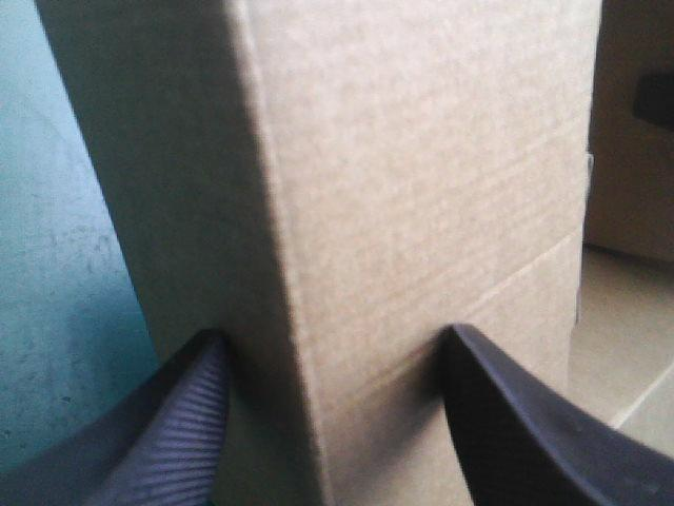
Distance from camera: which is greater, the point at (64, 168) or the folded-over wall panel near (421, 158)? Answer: the point at (64, 168)
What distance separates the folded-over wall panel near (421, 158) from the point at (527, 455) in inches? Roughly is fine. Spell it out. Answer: two inches
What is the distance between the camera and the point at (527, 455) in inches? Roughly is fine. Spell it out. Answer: three inches
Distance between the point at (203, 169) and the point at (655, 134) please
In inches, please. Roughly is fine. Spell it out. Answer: eleven inches
